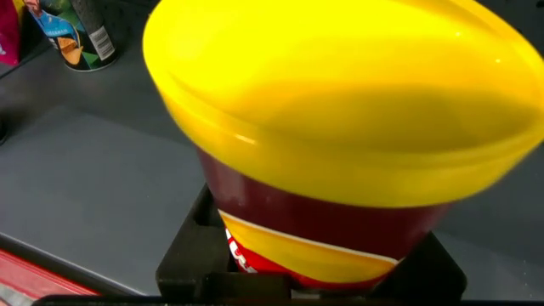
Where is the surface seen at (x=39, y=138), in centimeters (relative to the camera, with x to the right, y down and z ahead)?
(-24.1, -1.9, 28.6)

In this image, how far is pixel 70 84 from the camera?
338mm

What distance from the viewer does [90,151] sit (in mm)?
280

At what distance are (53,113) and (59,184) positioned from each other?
101 millimetres

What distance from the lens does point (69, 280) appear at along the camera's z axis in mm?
213

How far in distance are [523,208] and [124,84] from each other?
45.6 cm

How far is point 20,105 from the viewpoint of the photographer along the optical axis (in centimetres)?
31.1

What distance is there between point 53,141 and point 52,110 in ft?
0.16

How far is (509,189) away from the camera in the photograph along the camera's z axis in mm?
285

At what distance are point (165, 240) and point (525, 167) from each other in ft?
1.23

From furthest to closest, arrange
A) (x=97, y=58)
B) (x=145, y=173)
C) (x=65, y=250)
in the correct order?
(x=97, y=58) → (x=145, y=173) → (x=65, y=250)

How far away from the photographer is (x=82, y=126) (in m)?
0.30

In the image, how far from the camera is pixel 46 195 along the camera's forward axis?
0.813 feet

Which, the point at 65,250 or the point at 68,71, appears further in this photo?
the point at 68,71

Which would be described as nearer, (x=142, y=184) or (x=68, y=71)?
(x=142, y=184)

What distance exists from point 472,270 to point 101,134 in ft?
1.22

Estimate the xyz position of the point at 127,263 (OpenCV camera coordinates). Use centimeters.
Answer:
(-11.3, 8.4, 21.7)

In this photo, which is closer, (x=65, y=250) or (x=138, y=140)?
(x=65, y=250)

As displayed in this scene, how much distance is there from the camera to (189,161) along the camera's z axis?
0.918 ft

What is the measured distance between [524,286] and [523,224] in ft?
0.20

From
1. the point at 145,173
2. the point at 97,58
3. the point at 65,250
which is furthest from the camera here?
the point at 97,58

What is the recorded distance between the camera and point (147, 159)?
0.28 metres

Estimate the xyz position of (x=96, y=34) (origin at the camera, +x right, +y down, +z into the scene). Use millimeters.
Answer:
(-208, -144, 326)
